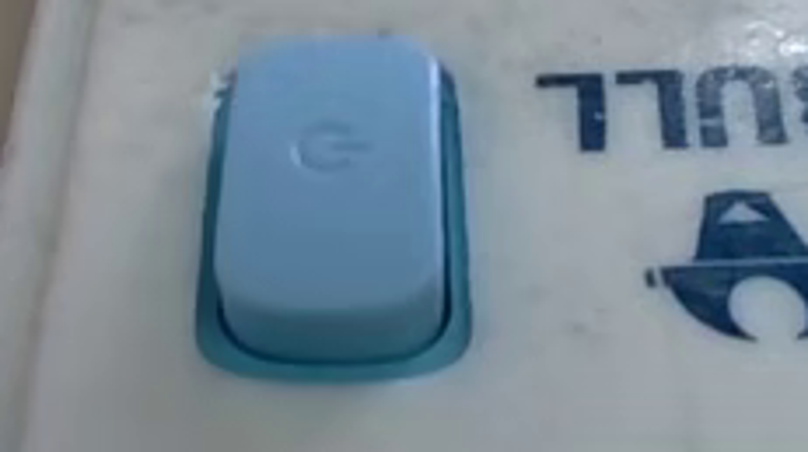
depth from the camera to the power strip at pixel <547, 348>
2.5 in
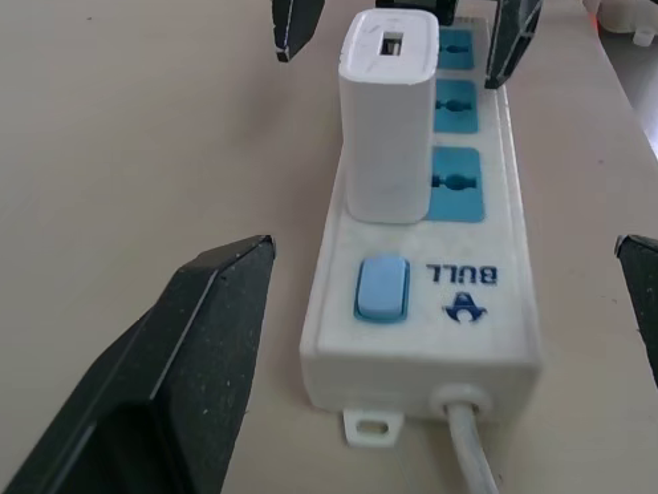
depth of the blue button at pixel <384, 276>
5.0 in
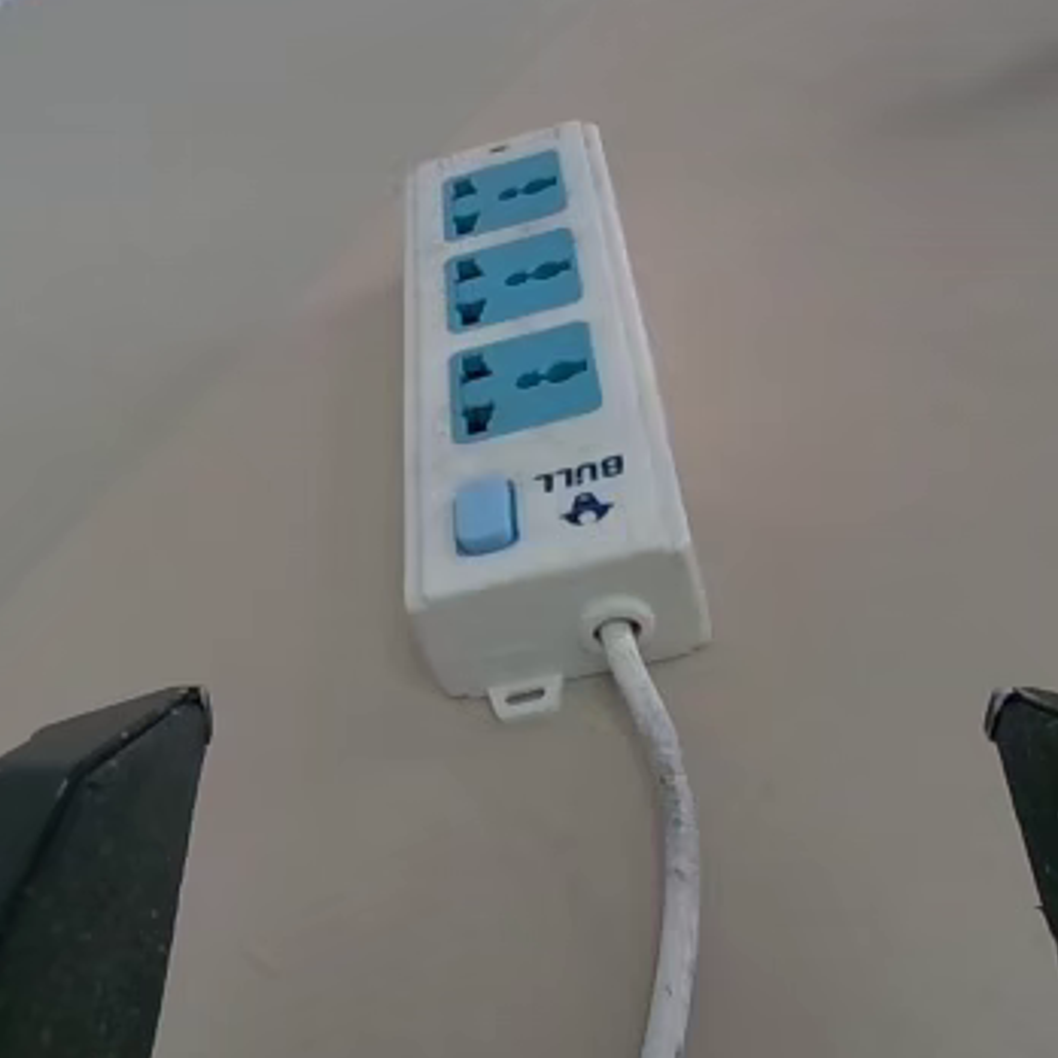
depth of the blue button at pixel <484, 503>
9.1 in
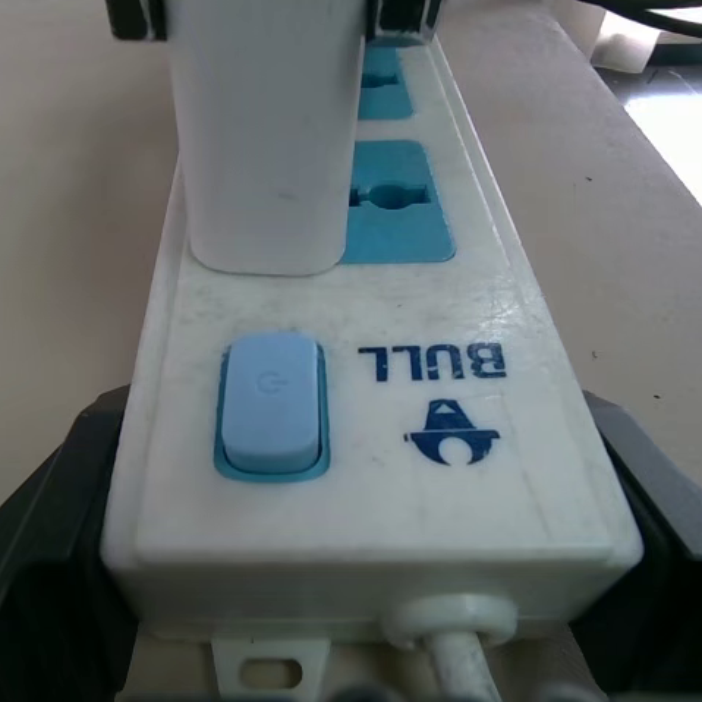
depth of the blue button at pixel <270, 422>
2.6 in
